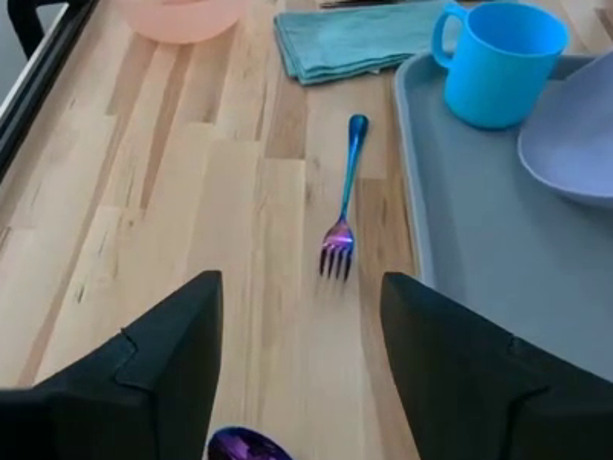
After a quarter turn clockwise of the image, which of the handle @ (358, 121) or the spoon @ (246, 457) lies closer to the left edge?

the spoon

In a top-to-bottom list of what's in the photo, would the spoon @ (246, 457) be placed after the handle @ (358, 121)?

yes

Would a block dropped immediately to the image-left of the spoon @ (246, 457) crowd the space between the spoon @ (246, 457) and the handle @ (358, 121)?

no

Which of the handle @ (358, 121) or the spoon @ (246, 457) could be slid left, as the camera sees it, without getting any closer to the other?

the spoon

